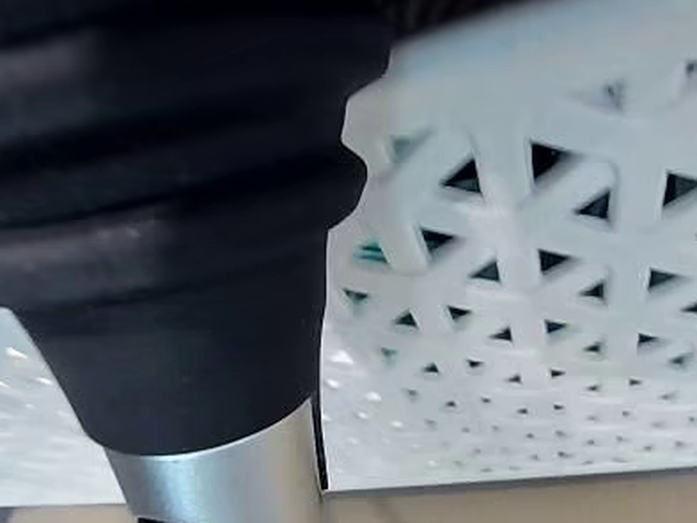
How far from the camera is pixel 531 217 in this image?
0.264 ft

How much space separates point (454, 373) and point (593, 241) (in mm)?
43

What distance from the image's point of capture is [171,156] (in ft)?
0.162

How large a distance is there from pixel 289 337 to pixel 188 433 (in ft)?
0.052

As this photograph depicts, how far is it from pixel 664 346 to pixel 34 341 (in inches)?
4.29

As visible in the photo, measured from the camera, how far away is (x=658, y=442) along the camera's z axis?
0.479 ft

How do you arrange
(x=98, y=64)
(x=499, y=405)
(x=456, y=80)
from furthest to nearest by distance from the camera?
(x=499, y=405) > (x=456, y=80) > (x=98, y=64)

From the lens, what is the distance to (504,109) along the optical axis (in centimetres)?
6.9

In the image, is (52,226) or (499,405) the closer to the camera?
(52,226)

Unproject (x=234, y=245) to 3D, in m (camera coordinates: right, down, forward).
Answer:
(-0.011, -0.001, 0.053)

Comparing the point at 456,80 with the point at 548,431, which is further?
the point at 548,431

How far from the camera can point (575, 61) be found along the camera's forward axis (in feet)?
0.207

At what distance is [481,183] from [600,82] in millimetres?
18

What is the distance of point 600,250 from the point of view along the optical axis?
3.37 inches

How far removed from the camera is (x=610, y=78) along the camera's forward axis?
0.065m

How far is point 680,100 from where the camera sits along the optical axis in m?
0.067

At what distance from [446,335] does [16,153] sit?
0.246ft

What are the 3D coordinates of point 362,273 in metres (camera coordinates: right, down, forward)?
(0.002, 0.002, 0.092)

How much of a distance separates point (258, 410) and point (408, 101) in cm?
4.1

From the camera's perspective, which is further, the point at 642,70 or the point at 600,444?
the point at 600,444

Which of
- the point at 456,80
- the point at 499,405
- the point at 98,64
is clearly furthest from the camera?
the point at 499,405

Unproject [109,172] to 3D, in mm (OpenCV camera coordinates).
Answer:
(-21, -8, 50)

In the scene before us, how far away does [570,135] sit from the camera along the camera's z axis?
0.071m
